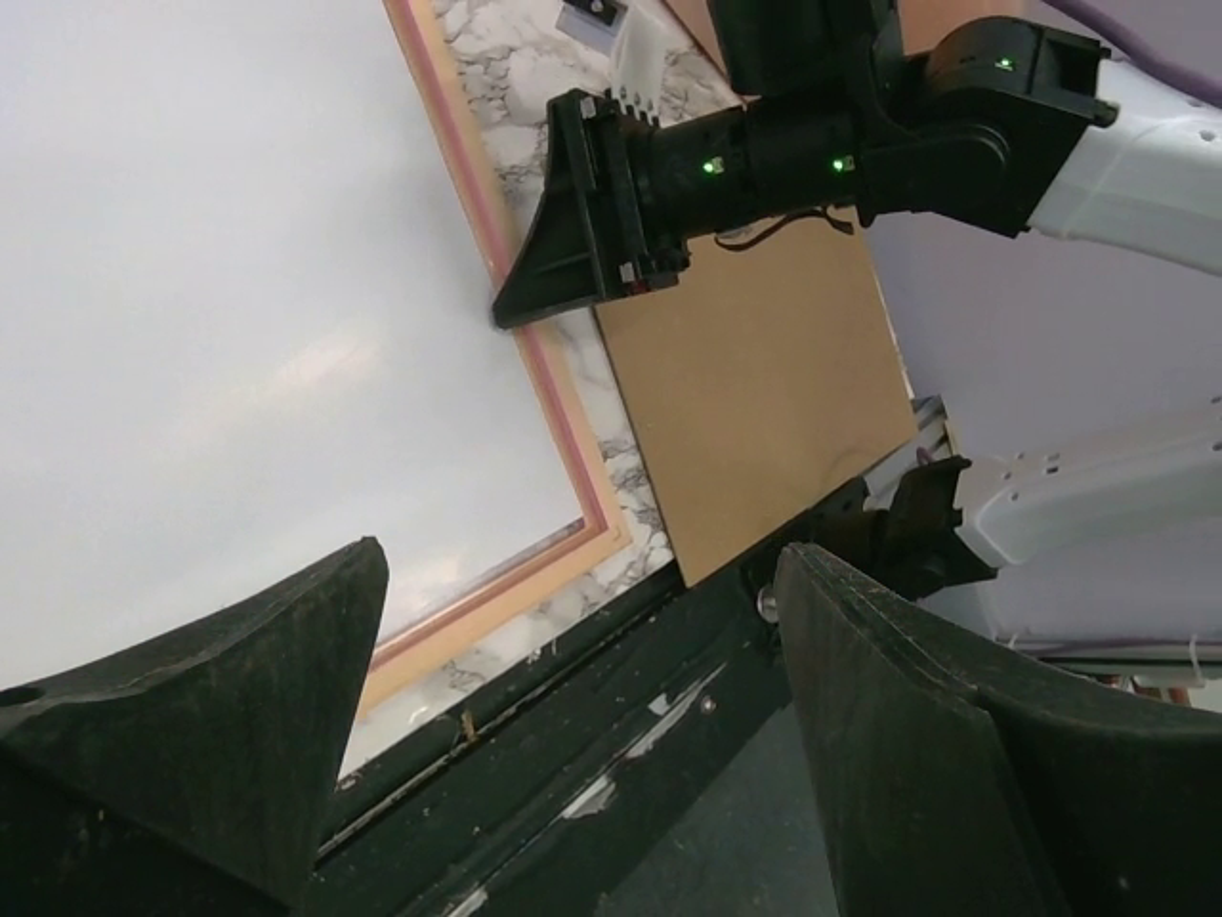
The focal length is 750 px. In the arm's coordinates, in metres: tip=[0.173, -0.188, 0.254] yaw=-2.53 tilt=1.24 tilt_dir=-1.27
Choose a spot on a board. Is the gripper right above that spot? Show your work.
Board: pixel (256, 367)
Spot straight below the gripper: (226, 610)
Error right in the picture: about 0.000 m
Error up in the picture: about 0.111 m
Picture right, in the arm's axes = (cos(yaw), sin(yaw)) = (cos(-2.53), sin(-2.53)) = (-0.819, -0.574)
Picture up, in the arm's axes = (-sin(yaw), cos(yaw)) = (0.574, -0.819)
Move = error right * picture right + error up * picture up = 0.000 * (-0.819, -0.574) + 0.111 * (0.574, -0.819) = (0.064, -0.091) m
New position = tip + move = (0.173, -0.188) + (0.064, -0.091) = (0.237, -0.279) m
Length of the move = sqrt(0.064^2 + (-0.091)^2) = 0.111 m
Lined up (within 0.02 m)? 0.111 >= 0.02, so no
